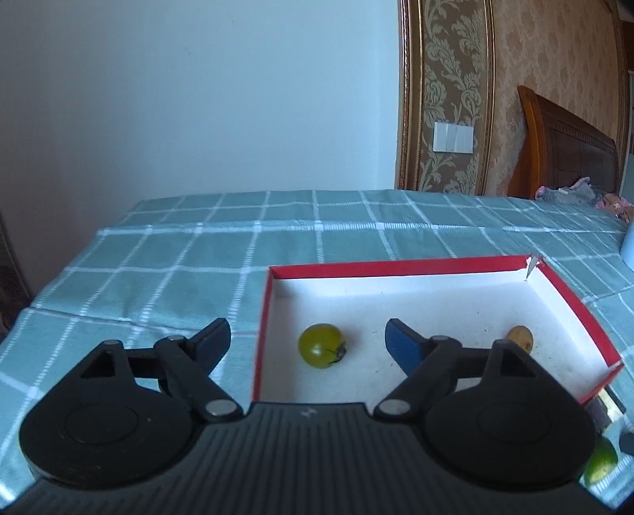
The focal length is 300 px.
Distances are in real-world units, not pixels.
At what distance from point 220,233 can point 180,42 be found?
0.538 meters

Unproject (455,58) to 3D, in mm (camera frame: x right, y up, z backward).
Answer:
(442, 577, -662)

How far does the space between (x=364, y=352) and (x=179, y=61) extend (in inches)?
29.22

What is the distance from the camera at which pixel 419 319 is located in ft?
0.835

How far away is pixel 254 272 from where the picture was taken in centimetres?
33.4

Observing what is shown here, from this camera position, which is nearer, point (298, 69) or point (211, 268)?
point (211, 268)

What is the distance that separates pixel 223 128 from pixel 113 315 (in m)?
0.572

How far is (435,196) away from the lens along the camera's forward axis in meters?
0.567

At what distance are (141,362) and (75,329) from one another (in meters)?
0.242

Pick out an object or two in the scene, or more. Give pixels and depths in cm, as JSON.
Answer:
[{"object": "green tomato", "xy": [322, 346], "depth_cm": 19.9}]

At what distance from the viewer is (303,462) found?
44 mm

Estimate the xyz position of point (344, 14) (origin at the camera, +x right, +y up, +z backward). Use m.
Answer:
(0.099, 0.638, -0.601)

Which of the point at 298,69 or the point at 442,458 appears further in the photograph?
the point at 298,69

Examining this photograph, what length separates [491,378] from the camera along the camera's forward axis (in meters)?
0.065

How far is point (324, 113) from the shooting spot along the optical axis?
28.95 inches

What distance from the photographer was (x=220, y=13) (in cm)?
53.4

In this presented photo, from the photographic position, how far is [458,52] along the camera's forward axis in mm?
653

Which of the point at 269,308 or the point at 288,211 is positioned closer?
the point at 269,308
